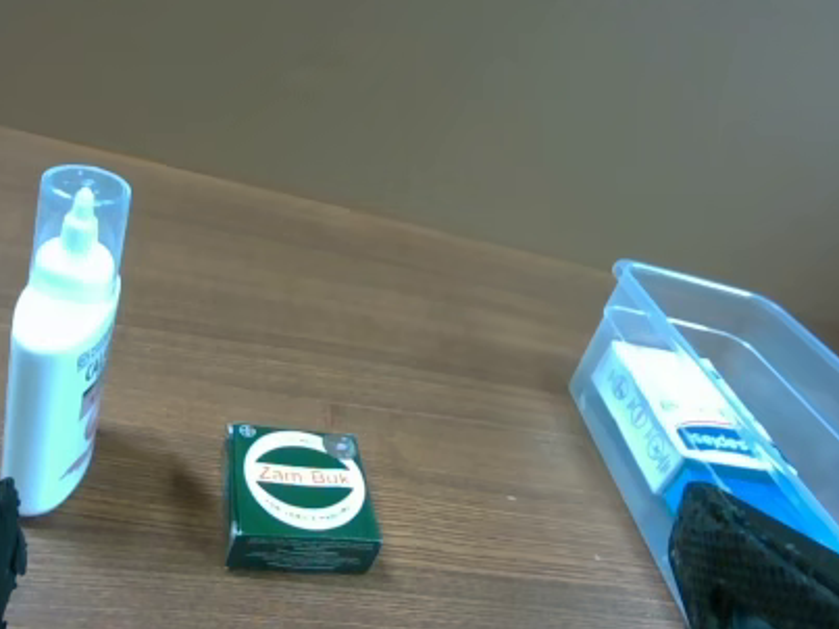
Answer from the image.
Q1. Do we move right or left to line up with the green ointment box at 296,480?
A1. Hmm, left.

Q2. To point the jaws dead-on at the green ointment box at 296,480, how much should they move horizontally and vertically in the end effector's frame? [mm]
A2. The gripper should go 24 mm left and 137 mm down.

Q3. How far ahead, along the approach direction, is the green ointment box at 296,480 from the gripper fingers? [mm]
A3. 155 mm along the approach axis.

